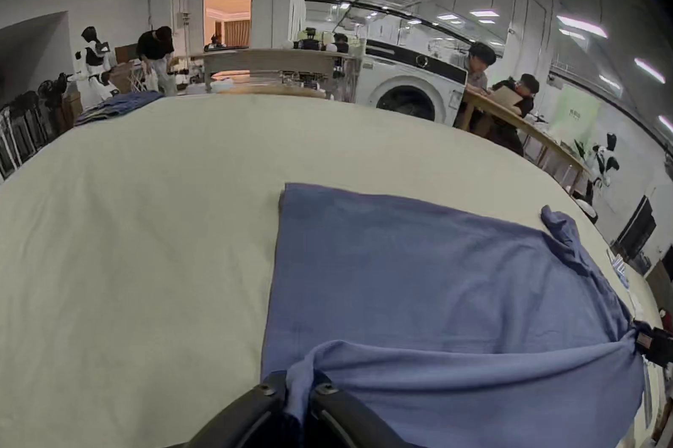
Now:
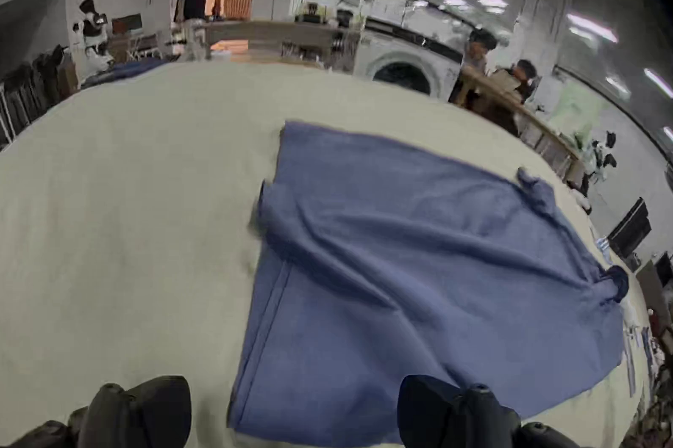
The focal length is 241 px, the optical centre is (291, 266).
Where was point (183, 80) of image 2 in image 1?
[176, 123]
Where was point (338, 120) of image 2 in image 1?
[348, 174]
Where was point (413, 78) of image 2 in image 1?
[417, 102]
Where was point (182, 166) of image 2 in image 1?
[161, 261]
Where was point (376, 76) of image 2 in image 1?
[379, 103]
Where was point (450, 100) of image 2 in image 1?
[455, 125]
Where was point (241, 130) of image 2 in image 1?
[233, 200]
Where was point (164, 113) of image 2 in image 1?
[149, 171]
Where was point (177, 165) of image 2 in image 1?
[156, 259]
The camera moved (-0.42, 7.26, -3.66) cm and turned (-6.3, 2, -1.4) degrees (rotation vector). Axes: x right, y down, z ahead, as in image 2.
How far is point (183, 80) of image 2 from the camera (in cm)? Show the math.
Same point in image 1: (176, 123)
Lens distortion: too large to triangulate
Depth ≈ 42.3 cm
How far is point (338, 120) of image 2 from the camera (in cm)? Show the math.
Same point in image 1: (348, 174)
Lens distortion: too large to triangulate
Depth ≈ 31.9 cm
